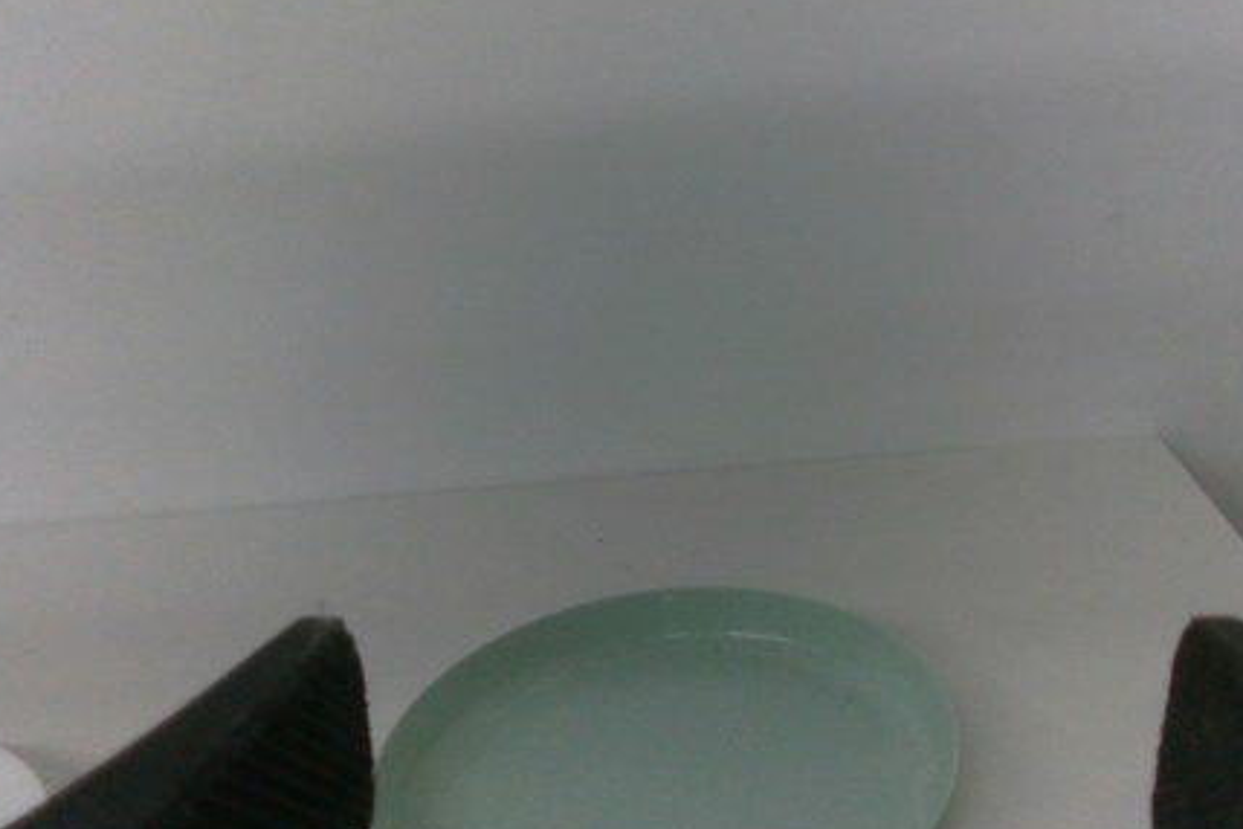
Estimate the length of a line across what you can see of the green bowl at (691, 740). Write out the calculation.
Real span ≈ 19.3 cm
Edge pixels: (389, 739), (957, 739)
Span in the image = 957 − 389 = 568 px
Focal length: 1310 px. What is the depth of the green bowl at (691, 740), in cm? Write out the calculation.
Distance from the camera = focal length × real span ÷ span in the image = 1310 × 19.3 ÷ 568 = 44.5 cm
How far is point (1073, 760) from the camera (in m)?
0.433
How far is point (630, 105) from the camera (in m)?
0.612
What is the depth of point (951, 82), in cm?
60.7
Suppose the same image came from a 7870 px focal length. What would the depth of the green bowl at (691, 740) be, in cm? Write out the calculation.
Distance from the camera = focal length × real span ÷ span in the image = 7870 × 19.3 ÷ 568 = 267.4 cm
